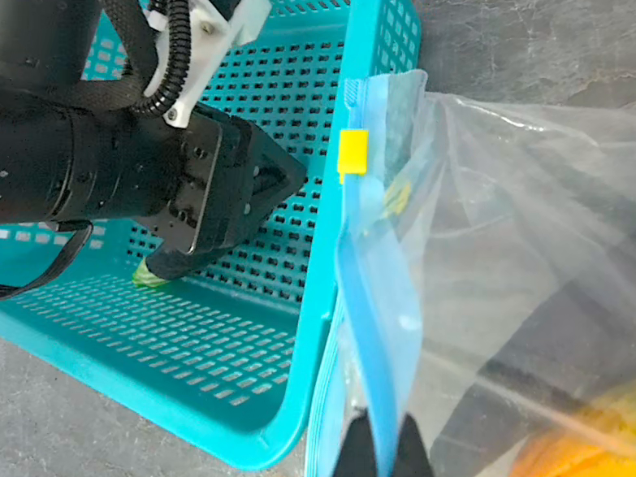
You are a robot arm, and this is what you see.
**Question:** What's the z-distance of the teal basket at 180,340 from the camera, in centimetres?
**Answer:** 33.4 centimetres, roughly.

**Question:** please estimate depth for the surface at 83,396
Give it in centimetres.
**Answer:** 51.9 centimetres from the camera.

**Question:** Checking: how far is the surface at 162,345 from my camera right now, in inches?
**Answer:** Maybe 12.8 inches.

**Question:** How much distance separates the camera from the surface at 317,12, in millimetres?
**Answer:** Looks like 355 millimetres.

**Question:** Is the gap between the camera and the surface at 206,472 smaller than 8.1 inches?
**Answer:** No

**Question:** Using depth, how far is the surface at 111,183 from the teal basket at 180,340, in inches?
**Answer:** About 4.2 inches, straight-line.

